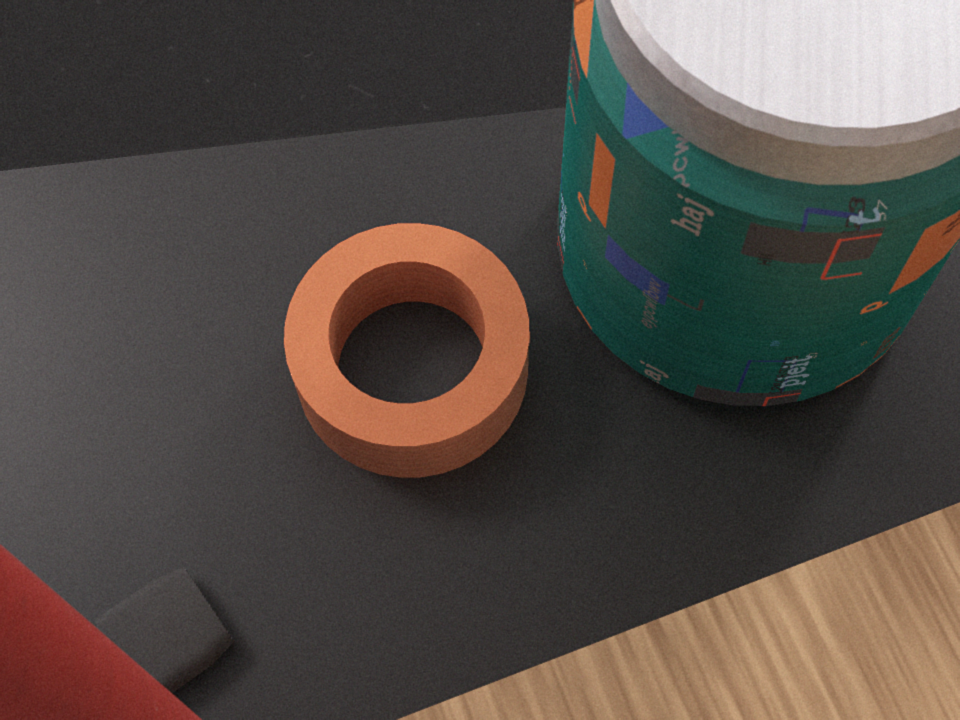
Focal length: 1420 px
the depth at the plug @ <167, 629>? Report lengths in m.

Relative to the camera, the plug @ <167, 629> sits at a depth of 0.276 metres.

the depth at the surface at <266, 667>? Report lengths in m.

Relative to the camera, the surface at <266, 667> sits at a depth of 0.280 metres.

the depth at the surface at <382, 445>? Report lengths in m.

Relative to the camera, the surface at <382, 445> sits at a depth of 0.279 metres.

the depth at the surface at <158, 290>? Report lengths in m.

Relative to the camera, the surface at <158, 290> sits at a depth of 0.314 metres.

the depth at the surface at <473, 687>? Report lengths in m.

Relative to the camera, the surface at <473, 687> sits at a depth of 0.278 metres.

